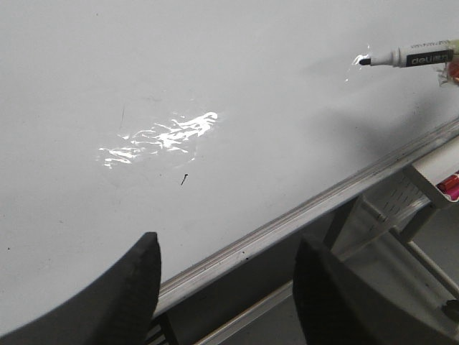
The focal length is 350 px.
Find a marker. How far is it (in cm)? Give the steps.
Pixel: (440, 52)
Opposite edges: (408, 47), (410, 66)
Size in pixels = √((410 − 408)² + (66 − 47)²) = 19 px
True size ≈ 1.3 cm
Depth = focal length × true size / size in pixels = 350 × 1.3 / 19 = 23.9 cm
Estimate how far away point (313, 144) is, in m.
0.313
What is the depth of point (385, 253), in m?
1.219
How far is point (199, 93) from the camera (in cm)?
26.8
